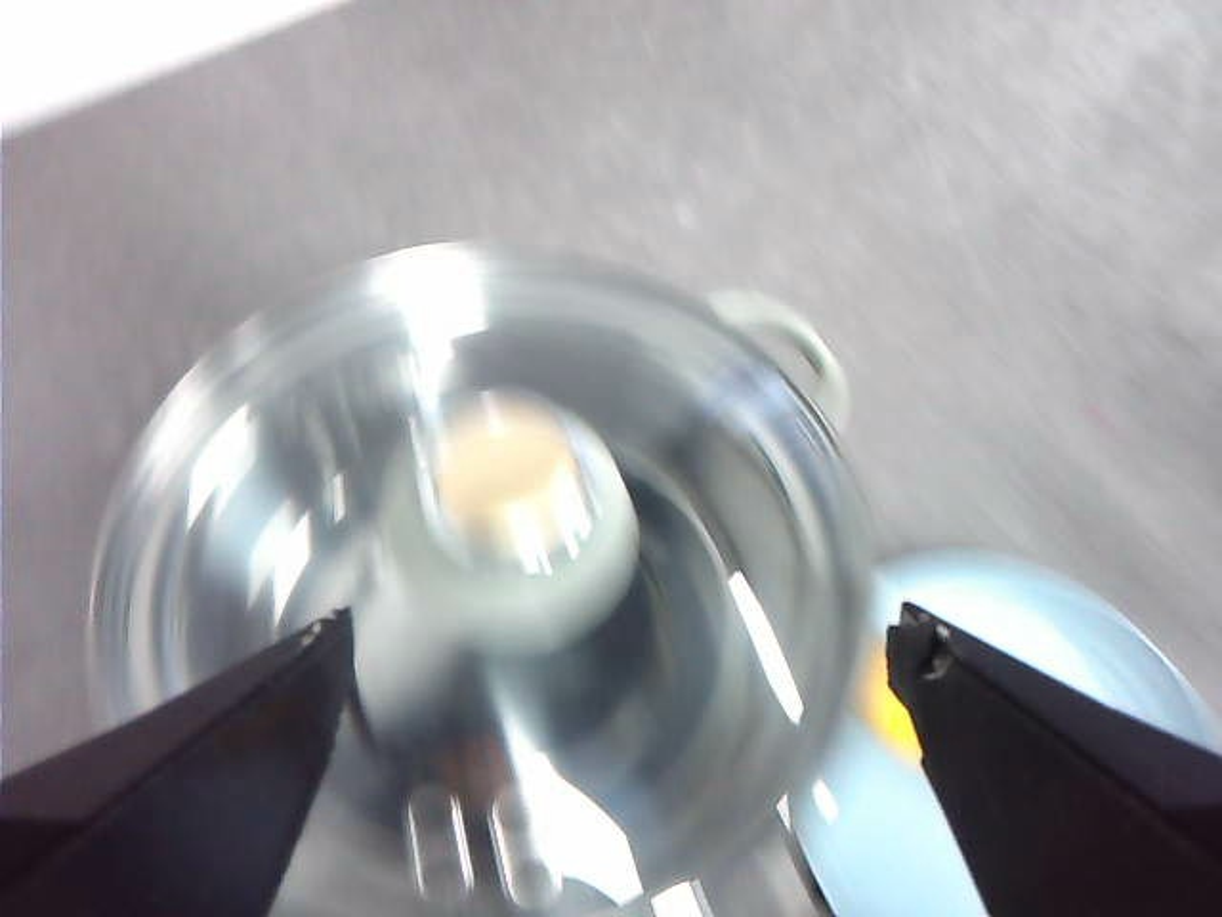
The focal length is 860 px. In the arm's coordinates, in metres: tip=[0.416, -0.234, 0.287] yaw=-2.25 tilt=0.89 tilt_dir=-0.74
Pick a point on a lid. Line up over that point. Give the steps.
Lid: pixel (579, 514)
Where the gripper would land: (590, 803)
Gap right in the image ~ -0.007 m
Gap up in the image ~ 0.063 m
Image right, in the arm's axes = (cos(yaw), sin(yaw)) = (cos(-2.25), sin(-2.25)) = (-0.628, -0.778)
Image up, in the arm's axes = (-sin(yaw), cos(yaw)) = (0.778, -0.628)
Move = gap right * image right + gap up * image up = -0.007 * (-0.628, -0.778) + 0.063 * (0.778, -0.628) = (0.053, -0.034) m
Target = tip + move = (0.416, -0.234) + (0.053, -0.034) = (0.469, -0.268) m
Length of the move = sqrt(0.053**2 + (-0.034)**2) = 0.063 m
Lined up before the move (within 0.02 m)? 0.063 >= 0.02, so no
